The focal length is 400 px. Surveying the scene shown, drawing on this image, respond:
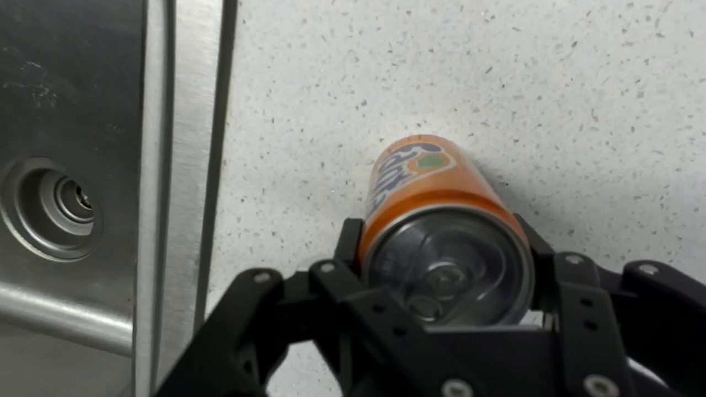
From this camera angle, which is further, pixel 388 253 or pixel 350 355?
pixel 388 253

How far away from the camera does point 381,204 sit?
0.477 ft

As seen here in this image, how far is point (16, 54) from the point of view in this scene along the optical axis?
0.350 metres

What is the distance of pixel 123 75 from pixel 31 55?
82mm

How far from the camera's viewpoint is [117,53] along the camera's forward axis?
0.342 m

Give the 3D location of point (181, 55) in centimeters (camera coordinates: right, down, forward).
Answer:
(-9.0, -7.4, 21.0)

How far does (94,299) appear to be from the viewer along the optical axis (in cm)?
40.7

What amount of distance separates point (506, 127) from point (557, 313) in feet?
0.434

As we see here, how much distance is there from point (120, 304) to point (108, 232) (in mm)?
73

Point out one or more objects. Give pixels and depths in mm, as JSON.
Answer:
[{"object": "sink", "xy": [187, 166], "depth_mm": 230}, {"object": "can", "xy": [427, 179], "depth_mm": 145}]

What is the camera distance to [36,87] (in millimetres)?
359

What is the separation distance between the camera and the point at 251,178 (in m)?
0.234

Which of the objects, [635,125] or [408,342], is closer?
[408,342]

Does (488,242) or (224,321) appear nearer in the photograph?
(224,321)

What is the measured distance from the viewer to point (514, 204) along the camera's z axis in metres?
0.221

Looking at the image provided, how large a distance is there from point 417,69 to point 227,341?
0.529 feet

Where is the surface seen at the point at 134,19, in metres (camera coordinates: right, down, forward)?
(-0.181, -0.147, 0.331)

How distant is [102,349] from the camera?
394 millimetres
